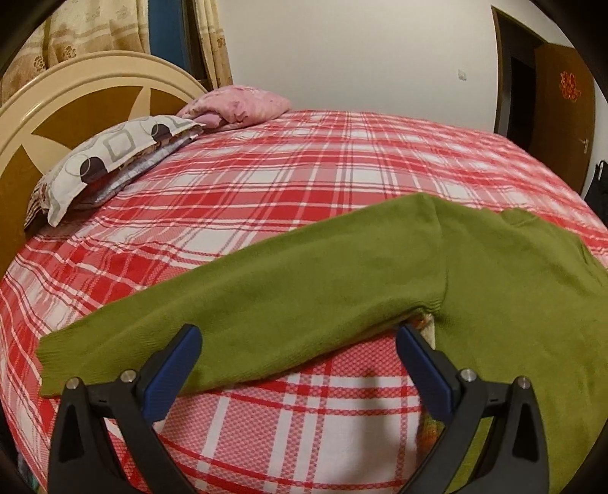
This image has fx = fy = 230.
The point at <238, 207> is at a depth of 286 mm.
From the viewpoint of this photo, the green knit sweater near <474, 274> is 162 mm away.
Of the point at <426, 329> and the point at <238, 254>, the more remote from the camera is the point at <238, 254>.
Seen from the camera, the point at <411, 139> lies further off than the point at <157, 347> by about 405 mm.
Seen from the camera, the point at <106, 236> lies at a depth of 267 mm.
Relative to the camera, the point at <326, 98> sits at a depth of 1433 mm.
